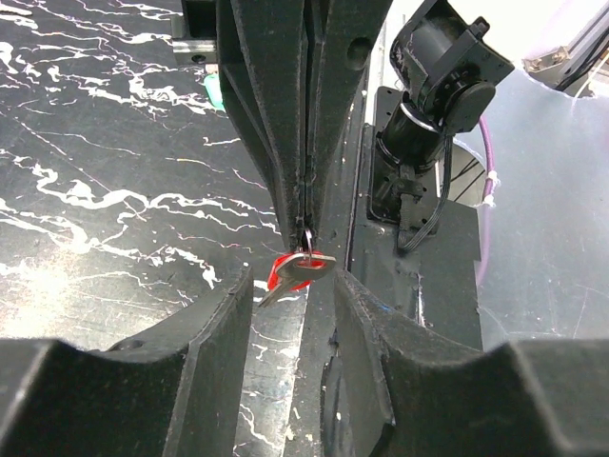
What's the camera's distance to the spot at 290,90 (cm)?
11.5 cm

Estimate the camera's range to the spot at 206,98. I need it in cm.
38.9 cm

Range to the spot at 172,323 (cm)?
9.0 cm

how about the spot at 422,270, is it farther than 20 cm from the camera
yes

